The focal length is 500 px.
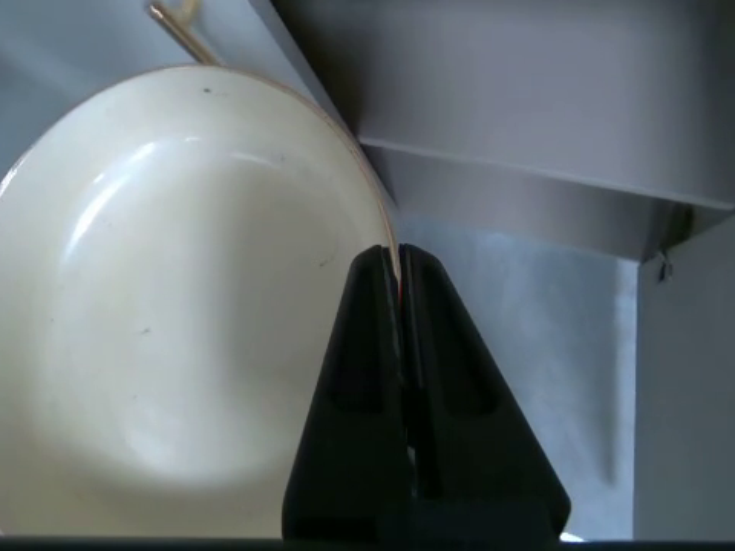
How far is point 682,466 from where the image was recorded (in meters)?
0.493

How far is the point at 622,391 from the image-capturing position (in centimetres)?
82.6

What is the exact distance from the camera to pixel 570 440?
83.8cm

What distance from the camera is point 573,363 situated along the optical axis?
84.8cm

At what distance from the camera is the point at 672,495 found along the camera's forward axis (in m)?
0.508

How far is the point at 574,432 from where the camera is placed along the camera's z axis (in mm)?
838

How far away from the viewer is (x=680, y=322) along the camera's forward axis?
1.739ft

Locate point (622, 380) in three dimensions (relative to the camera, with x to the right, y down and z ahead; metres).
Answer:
(0.421, 0.173, 0.827)

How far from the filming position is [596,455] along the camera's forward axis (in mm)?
823

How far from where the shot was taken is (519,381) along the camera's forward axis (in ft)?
2.819

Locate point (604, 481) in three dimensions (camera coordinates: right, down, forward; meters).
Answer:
(0.385, 0.335, 0.814)
